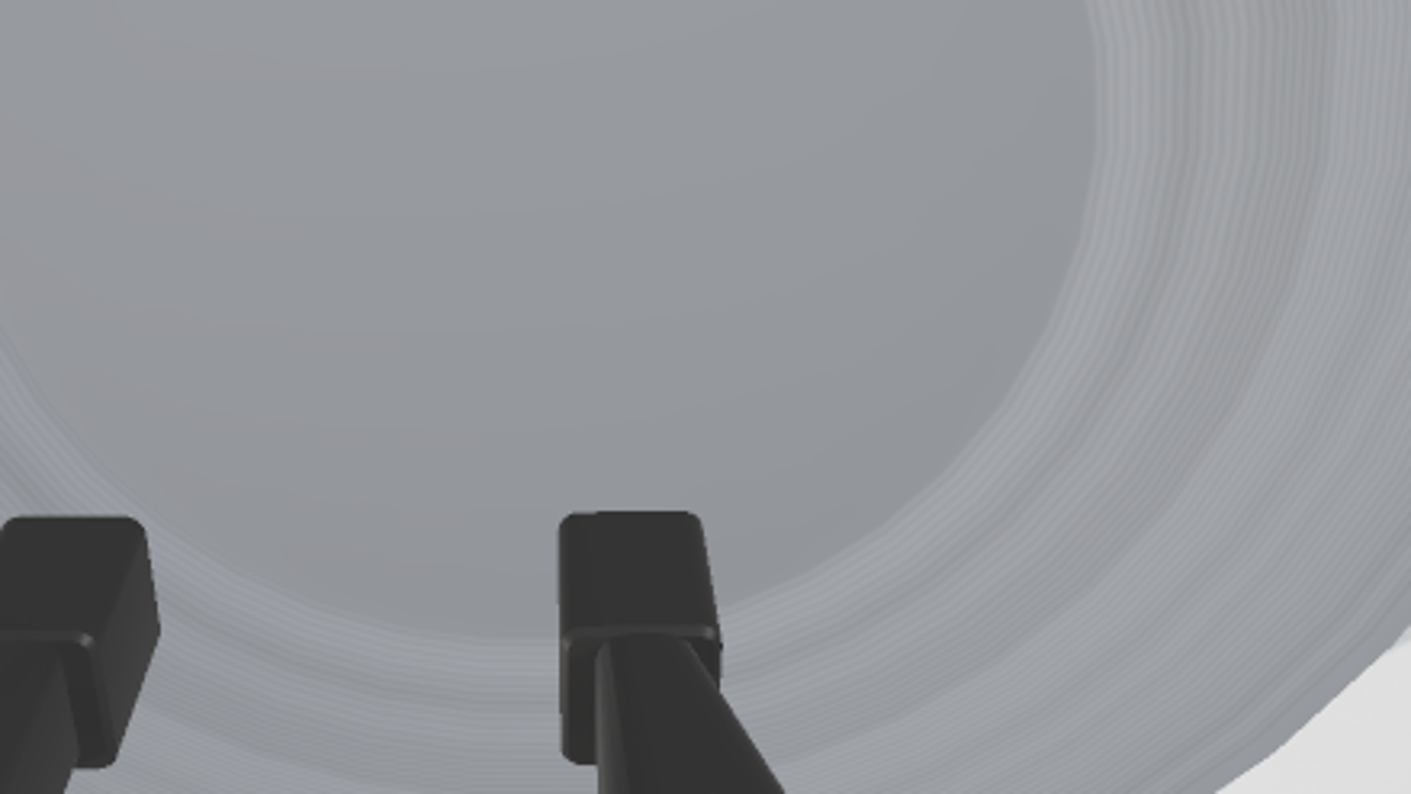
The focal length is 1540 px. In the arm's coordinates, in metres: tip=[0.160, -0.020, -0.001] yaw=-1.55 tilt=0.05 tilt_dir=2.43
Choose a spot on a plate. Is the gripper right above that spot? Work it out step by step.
Plate: pixel (554, 200)
Spot straight below the gripper: (440, 204)
Offset right in the image ≈ 0.013 m
Offset up in the image ≈ 0.000 m
Image right, in the arm's axes = (cos(yaw), sin(yaw)) = (cos(-1.55), sin(-1.55)) = (0.021, -1.000)
Image up, in the arm's axes = (-sin(yaw), cos(yaw)) = (1.000, 0.021)
Move = offset right × image right + offset up × image up = 0.013 × (0.021, -1.000) + 0.000 × (1.000, 0.021) = (0.000, -0.013) m
Target = tip + move = (0.160, -0.020) + (0.000, -0.013) = (0.160, -0.033) m
Distance to move = √(0.000² + (-0.013)²) = 0.013 m
Lined up (within 0.02 m)? 0.013 < 0.02, so yes
